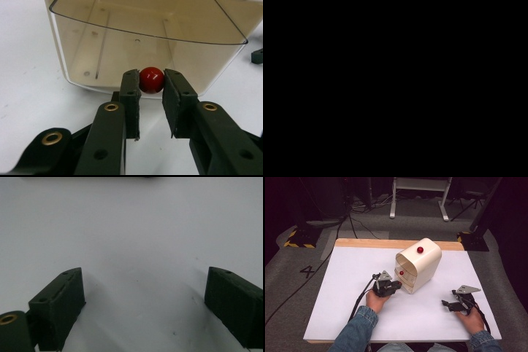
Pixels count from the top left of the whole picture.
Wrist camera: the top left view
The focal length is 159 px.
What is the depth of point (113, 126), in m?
0.062
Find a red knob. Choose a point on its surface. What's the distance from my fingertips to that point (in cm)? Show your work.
Where the fingertips would meet: pixel (147, 80), depth ≈ 10.8 cm
Red knob: pixel (151, 79), depth ≈ 10.4 cm
Ahead = object depth - fingertip depth = 10.4 - 10.8 = -0.4 cm
Right of the fingertips ≈ 0.3 cm
Down from the fingertips ≈ 0.0 cm
Distance = sqrt(ahead^2 + right^2 + down^2) = sqrt((-0.4)^2 + 0.3^2 + 0.0^2) = 0.5 cm
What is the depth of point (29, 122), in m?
0.124
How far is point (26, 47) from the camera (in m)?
0.174
